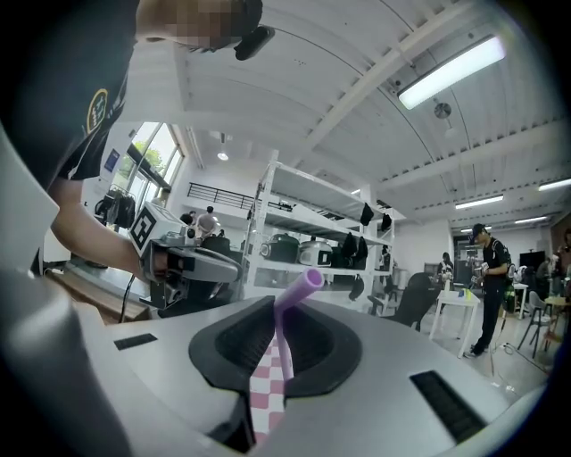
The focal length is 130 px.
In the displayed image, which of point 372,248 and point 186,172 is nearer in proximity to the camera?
point 372,248

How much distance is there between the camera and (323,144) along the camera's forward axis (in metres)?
1.915

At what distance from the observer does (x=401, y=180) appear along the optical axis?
216.4 cm

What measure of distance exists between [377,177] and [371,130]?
1.231 metres

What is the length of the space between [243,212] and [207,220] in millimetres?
3319

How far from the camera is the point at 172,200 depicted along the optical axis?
4.563m

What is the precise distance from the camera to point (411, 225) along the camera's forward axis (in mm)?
3637

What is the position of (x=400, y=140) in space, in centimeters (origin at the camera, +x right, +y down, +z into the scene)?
(170.0, -129.7, 144.3)

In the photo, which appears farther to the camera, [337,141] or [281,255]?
[337,141]

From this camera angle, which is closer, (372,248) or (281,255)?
(281,255)

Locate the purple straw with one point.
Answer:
(298, 288)

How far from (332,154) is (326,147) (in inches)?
7.17

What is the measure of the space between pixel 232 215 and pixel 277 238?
5.597 m

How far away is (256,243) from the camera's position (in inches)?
39.90

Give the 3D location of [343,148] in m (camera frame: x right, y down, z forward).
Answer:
(0.945, -1.288, 1.921)

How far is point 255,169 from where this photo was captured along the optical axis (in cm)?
661.8

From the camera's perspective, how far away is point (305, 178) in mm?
1250

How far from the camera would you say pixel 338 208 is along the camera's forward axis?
1872 millimetres
